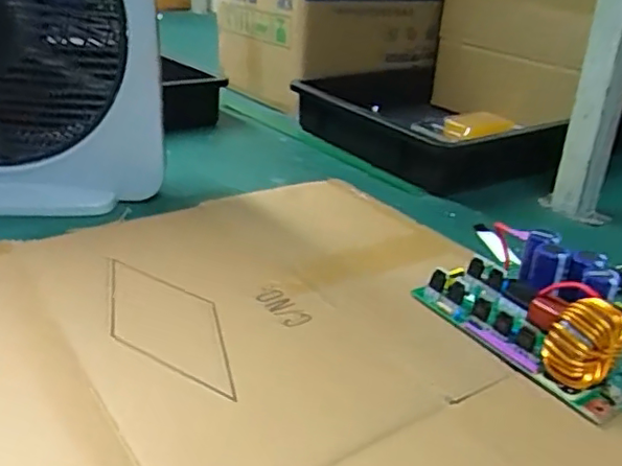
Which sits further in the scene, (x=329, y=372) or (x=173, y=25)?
(x=173, y=25)

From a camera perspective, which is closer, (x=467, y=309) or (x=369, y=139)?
(x=467, y=309)

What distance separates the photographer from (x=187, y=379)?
1.506 feet

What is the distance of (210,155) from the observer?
2.910ft

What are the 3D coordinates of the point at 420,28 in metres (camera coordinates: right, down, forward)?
(0.184, -0.342, 1.060)

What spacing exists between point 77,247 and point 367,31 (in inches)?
25.12

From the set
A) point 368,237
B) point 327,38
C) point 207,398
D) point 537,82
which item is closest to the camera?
point 207,398

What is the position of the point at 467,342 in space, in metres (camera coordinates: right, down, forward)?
(0.127, 0.089, 0.514)

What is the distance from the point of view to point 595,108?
31.74 inches

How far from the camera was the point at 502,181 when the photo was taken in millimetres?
842

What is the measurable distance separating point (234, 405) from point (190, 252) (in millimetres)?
213

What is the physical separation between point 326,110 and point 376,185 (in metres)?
0.162

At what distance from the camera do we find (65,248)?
612mm

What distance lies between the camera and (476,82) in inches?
41.10

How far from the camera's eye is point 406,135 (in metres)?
0.774

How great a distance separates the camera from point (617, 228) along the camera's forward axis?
753 millimetres

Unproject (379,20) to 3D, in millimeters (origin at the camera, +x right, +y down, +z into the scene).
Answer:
(113, -347, 1034)

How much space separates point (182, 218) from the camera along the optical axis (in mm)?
676

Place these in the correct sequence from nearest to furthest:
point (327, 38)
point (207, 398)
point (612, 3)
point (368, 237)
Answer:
point (207, 398), point (368, 237), point (612, 3), point (327, 38)

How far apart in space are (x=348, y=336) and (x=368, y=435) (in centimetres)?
10.5

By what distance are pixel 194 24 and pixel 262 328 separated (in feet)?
5.078

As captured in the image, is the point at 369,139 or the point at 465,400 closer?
the point at 465,400

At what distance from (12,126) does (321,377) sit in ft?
1.500
